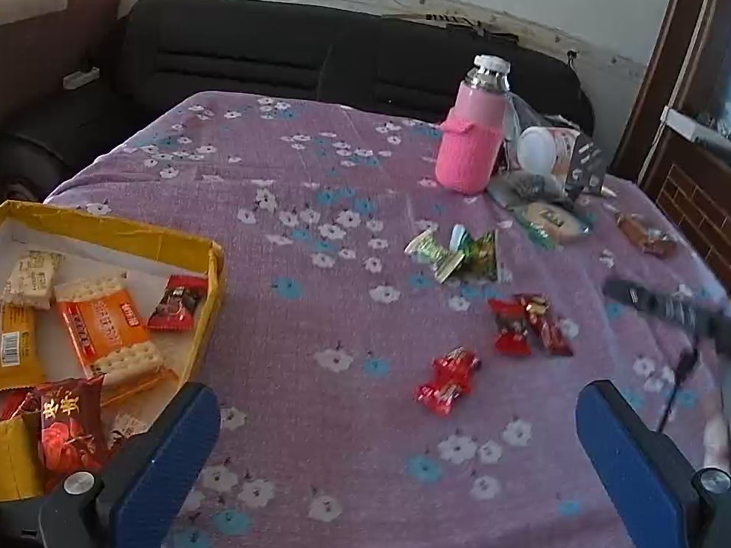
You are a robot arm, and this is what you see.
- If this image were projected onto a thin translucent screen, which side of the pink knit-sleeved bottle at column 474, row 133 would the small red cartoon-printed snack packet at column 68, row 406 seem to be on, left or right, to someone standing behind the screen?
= right
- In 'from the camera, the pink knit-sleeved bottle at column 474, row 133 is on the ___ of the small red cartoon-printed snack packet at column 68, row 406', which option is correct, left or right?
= right
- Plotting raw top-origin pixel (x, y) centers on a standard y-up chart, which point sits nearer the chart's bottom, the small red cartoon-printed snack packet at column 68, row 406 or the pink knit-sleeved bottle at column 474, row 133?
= the pink knit-sleeved bottle
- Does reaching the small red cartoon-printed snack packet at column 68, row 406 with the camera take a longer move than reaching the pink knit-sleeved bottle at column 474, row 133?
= no
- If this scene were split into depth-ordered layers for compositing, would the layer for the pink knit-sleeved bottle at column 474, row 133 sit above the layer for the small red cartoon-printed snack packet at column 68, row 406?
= no
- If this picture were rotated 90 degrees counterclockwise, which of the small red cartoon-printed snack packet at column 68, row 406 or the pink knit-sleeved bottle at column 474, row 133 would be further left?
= the pink knit-sleeved bottle
